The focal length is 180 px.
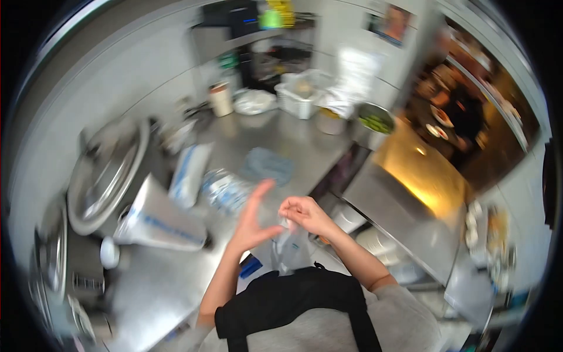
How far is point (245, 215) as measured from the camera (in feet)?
1.076

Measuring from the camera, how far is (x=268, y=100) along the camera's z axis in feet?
2.391

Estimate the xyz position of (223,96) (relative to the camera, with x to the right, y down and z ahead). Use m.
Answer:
(-0.258, -0.381, 0.705)

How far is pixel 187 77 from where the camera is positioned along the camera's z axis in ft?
2.030

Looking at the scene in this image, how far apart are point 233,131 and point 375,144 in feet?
2.200

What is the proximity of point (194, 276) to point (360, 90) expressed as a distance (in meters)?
0.883

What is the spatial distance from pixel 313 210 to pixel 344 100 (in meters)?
0.461

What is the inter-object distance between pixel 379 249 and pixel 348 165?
452mm

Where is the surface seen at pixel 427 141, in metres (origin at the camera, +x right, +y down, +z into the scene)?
(0.776, -0.221, 0.706)

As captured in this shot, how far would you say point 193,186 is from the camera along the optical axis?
53.7 cm

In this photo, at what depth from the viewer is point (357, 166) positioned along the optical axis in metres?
0.957

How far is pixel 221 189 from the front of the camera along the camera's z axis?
1.852 feet

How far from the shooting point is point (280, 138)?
2.755 ft

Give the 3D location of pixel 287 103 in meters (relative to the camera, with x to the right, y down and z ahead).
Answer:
(0.023, -0.340, 0.723)

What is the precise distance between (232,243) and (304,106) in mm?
596

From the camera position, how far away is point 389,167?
615 mm

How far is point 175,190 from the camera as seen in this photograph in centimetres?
48.5
